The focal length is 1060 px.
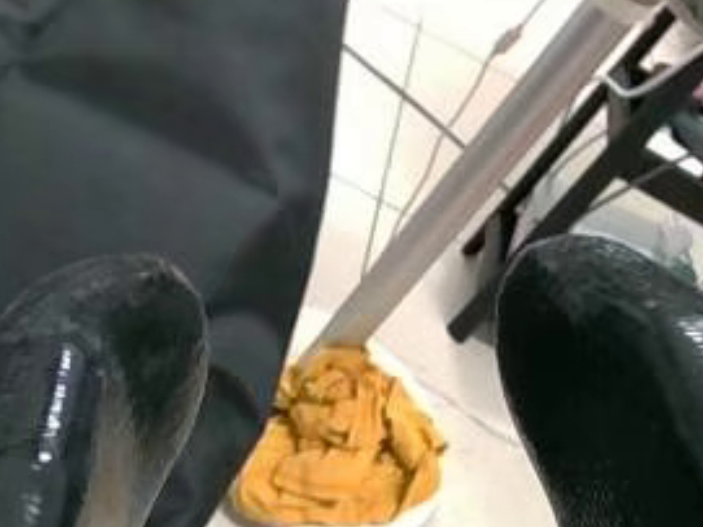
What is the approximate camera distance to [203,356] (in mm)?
104

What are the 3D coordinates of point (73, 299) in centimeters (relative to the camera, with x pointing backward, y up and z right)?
(-8.2, -0.3, -2.2)

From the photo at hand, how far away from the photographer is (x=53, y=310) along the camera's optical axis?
0.260ft

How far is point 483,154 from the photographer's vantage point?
38.63 inches

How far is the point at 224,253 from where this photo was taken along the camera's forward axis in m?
0.308

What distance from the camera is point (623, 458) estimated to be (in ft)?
0.251

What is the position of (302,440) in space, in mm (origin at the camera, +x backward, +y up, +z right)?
(-1114, -183, -53)

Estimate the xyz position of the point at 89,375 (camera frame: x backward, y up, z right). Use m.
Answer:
(-0.072, -0.008, -0.018)

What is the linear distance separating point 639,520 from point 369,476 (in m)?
1.070

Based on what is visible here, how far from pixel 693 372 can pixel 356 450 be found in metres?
1.073

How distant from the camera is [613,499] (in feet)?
0.257

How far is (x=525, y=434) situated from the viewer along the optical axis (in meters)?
0.100

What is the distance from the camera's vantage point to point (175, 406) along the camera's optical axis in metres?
0.097

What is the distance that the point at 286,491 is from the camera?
1084 mm
